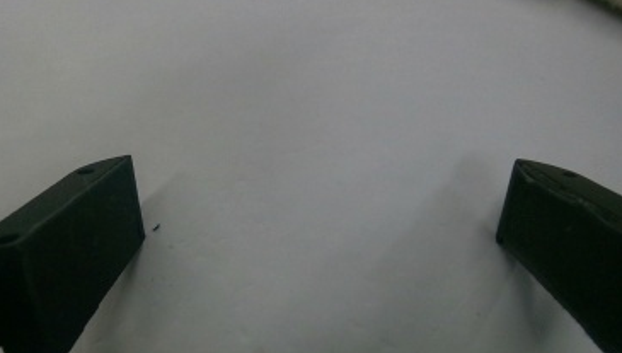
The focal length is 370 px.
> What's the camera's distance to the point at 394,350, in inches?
It's 3.4 in away.
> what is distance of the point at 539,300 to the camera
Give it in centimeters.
That's 9.4 cm.
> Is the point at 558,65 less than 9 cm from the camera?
no
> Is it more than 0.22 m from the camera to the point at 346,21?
no
